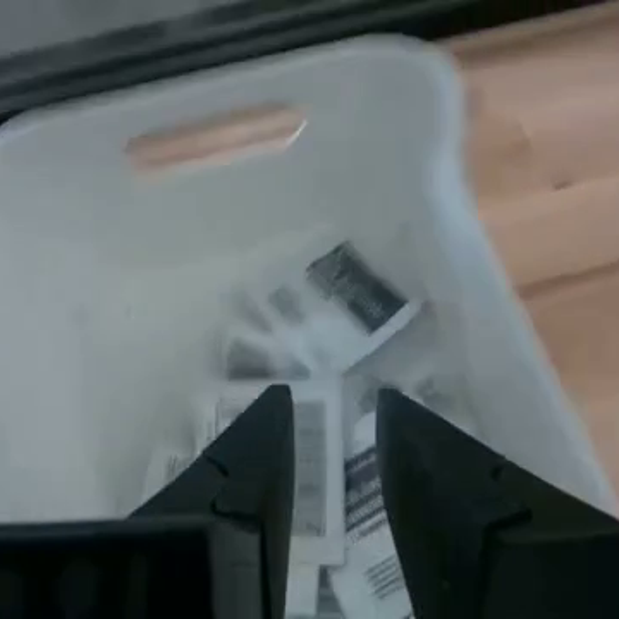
1. Forward gap along the approach axis between gripper tips and the white printed paper packet at (x=367, y=578)?
3.5 cm
2. What is the full left/right, up/down, forward/back move of the jaws toward the white tray at (x=107, y=251)?
left 7.5 cm; up 0.9 cm; forward 9.5 cm
3. Looking at the wrist camera feed, what's the up/down separation between the white printed paper packet at (x=367, y=578) and the gripper's pointing line?
down 7.8 cm
4. For alignment with the white printed paper packet at (x=367, y=578), is a left correction of the hand required? Write 1 for yes and 0 for no.
0
